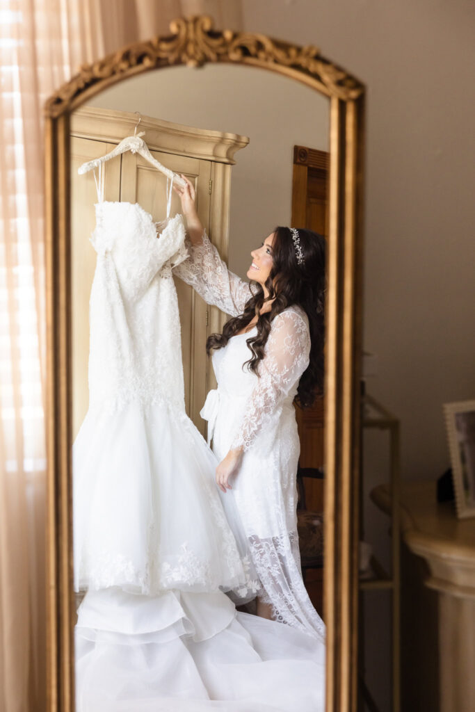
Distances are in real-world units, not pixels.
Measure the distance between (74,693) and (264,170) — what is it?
123 cm

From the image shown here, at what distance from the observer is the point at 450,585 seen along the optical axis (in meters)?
1.43

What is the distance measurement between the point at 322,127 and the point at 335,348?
47cm

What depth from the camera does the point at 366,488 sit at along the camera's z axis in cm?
172

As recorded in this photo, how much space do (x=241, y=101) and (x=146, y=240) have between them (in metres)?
0.37

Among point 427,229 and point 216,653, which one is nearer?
point 216,653

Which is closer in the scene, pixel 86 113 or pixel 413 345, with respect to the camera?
pixel 86 113

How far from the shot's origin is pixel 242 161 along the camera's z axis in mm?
1365

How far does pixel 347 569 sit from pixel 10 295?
1014mm

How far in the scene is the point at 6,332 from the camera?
153cm

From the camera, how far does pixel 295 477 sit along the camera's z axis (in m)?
1.38

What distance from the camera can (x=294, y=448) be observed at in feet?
4.54

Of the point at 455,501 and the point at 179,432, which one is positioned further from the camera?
the point at 455,501

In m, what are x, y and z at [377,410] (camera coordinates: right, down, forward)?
(0.33, 0.13, 1.44)

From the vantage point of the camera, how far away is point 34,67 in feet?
4.95

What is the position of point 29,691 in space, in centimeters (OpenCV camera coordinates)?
(-53, 85, 156)

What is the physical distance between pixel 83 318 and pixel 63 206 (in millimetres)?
242

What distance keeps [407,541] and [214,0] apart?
1475 mm

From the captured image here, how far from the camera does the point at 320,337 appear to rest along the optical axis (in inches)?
53.7

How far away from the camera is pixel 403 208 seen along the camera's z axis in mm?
1898

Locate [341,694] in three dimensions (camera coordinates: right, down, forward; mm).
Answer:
(223, 731, 1327)
